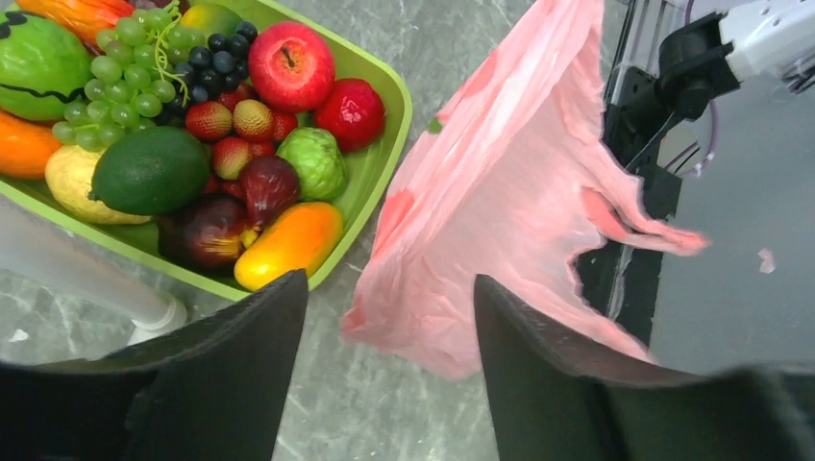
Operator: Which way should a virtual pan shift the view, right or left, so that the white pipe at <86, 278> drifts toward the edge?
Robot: right
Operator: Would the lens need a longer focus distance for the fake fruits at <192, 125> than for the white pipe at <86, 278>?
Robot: yes
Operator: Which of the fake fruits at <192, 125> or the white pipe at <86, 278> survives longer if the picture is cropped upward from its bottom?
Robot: the fake fruits
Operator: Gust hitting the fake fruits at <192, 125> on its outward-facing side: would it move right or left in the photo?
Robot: right
